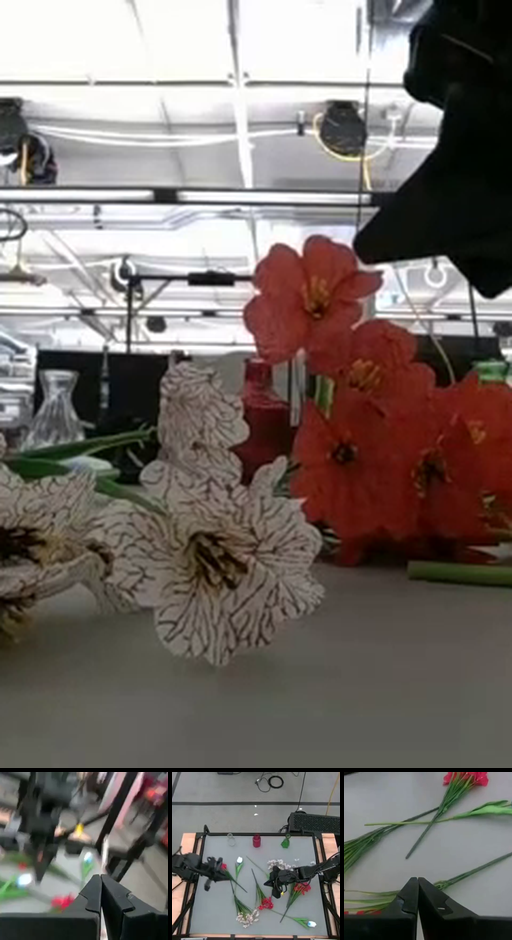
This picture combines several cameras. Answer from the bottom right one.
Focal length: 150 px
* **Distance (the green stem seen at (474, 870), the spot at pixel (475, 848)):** 43 mm
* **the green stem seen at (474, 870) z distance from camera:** 242 mm
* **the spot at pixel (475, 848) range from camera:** 267 mm
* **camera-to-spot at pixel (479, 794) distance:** 346 mm
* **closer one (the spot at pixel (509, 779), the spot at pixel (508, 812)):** The spot at pixel (508, 812)
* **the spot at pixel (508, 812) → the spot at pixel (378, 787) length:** 322 mm
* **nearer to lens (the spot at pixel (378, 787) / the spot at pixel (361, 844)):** The spot at pixel (361, 844)
